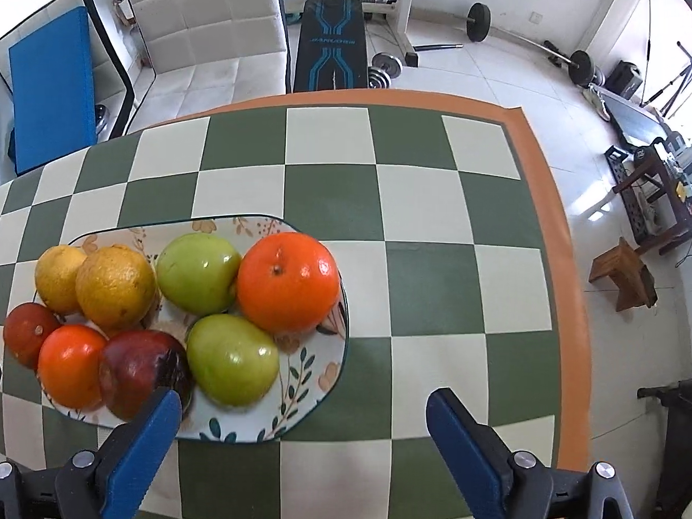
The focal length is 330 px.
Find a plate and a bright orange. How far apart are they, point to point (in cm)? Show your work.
Plate: at (311, 357), depth ≈ 21.4 cm
Bright orange: at (288, 277), depth ≈ 17.6 cm
Difference across the image ≈ 5.3 cm
Depth difference = 21.4 − 17.6 = 3.8 cm
Total distance = √(difference across the image² + depth difference²) = √(5.3² + 3.8²) = 6.5 cm
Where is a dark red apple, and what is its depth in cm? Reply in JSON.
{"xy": [139, 362], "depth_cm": 16.9}
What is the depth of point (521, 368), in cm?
21.5
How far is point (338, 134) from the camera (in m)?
0.271
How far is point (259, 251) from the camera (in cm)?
18.4
